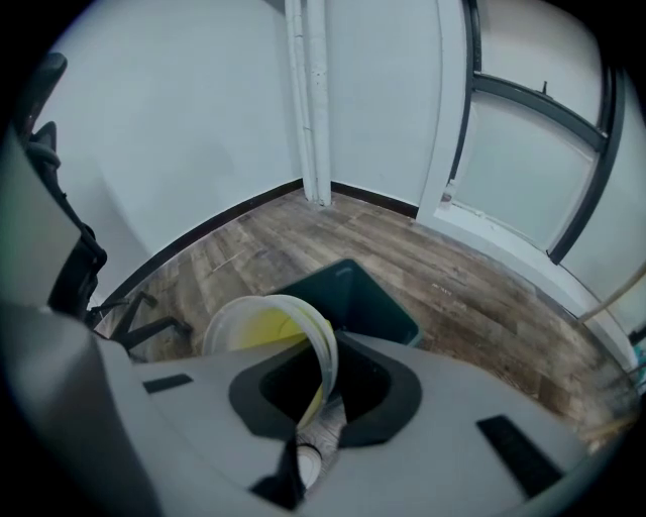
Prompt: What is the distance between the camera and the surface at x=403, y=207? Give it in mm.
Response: 880 millimetres

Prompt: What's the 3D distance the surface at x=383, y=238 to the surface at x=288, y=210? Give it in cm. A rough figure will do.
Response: 68 centimetres

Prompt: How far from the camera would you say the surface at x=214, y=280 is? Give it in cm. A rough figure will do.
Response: 63 centimetres

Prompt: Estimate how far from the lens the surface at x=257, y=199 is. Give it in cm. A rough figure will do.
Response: 111 centimetres

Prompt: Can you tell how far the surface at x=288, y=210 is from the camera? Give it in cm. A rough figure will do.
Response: 105 centimetres

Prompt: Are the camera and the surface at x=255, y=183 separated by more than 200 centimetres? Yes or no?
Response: no

